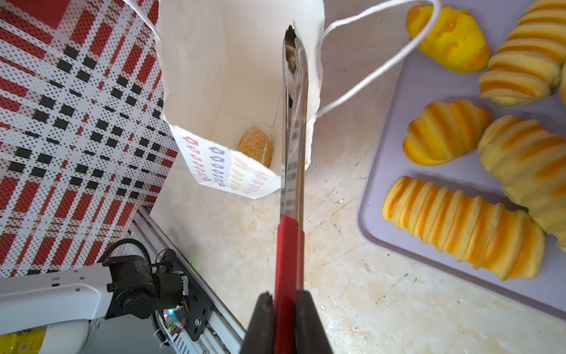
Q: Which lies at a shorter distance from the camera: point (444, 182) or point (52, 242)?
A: Point (444, 182)
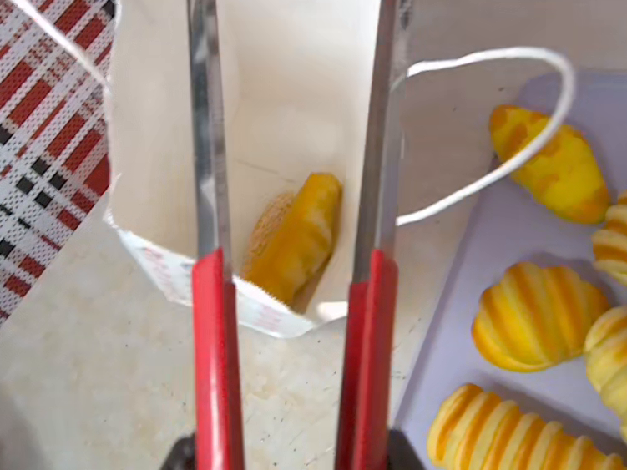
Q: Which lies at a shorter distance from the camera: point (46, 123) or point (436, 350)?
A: Point (436, 350)
